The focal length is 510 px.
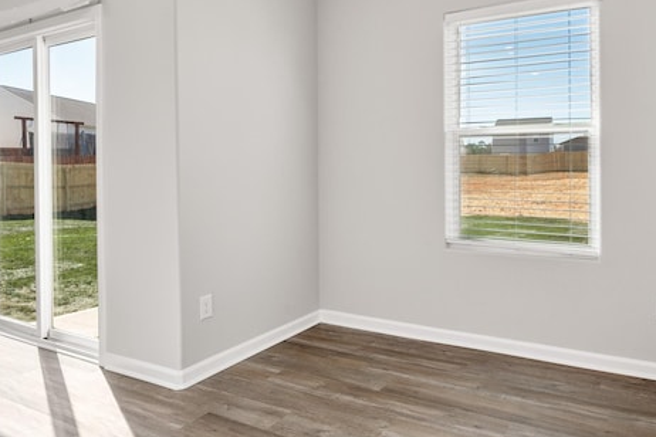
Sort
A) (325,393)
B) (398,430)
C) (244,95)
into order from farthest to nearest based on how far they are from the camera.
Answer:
1. (244,95)
2. (325,393)
3. (398,430)

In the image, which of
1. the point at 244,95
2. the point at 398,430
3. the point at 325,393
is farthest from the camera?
the point at 244,95

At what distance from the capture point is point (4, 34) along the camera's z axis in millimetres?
3504

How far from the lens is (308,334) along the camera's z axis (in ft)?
11.6

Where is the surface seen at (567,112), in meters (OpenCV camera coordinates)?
(1.37, -0.61, 2.75)

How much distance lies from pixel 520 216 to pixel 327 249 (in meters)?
1.42

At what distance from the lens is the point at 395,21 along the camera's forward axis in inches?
129

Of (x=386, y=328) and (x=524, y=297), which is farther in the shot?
(x=386, y=328)

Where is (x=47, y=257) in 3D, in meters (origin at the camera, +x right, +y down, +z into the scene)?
(-1.80, 0.25, 3.46)

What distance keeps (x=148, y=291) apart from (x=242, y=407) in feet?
2.76

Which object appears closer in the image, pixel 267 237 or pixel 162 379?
pixel 162 379

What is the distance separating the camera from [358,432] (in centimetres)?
222

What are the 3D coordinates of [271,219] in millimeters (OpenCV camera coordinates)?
(-355, 1, 3337)

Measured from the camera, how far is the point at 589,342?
109 inches

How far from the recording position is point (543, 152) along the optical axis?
2864 millimetres

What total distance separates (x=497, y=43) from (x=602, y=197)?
3.64 feet

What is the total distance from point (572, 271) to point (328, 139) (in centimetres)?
186

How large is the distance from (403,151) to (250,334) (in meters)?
1.52

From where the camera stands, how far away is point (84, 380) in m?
2.87

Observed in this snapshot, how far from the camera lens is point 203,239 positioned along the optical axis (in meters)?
2.86

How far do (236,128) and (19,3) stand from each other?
5.63 ft

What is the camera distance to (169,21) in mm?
2640

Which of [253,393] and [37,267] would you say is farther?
[37,267]
